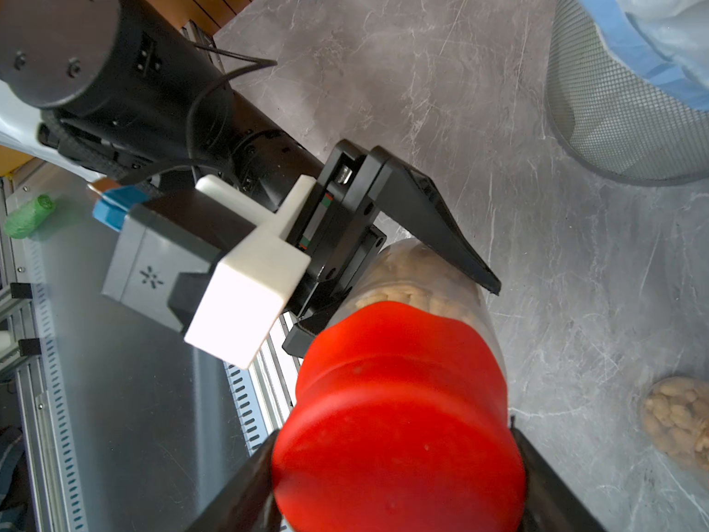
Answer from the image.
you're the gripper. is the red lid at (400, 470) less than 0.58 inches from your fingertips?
No
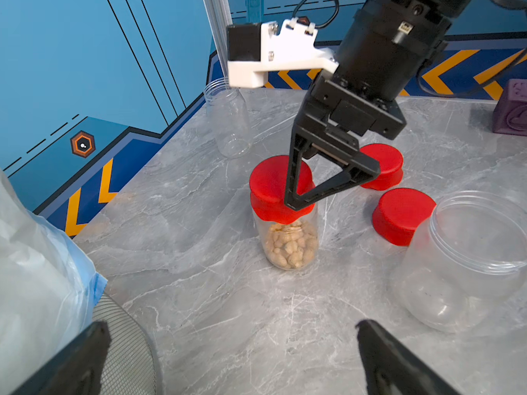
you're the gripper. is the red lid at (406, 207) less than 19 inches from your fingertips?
Yes
